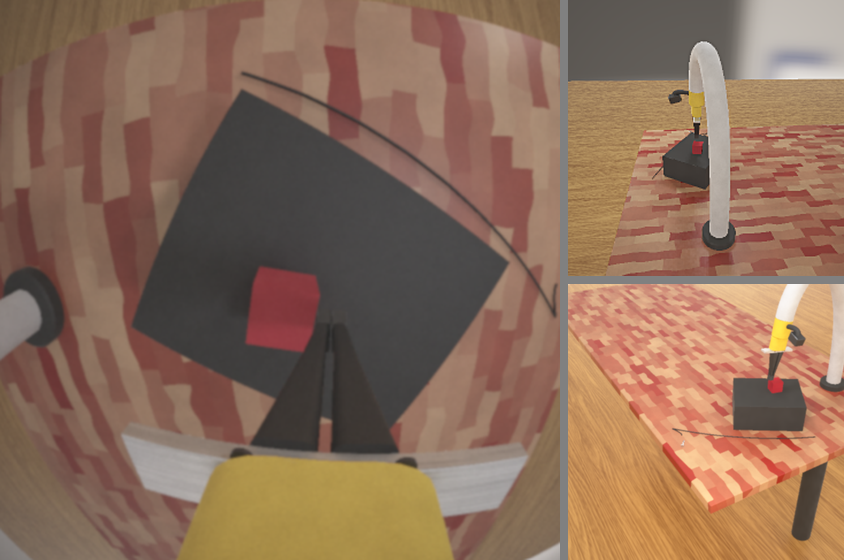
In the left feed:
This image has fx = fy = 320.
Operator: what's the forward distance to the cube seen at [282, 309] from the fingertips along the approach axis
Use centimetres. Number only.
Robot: 0.8
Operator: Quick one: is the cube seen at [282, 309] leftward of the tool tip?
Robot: yes
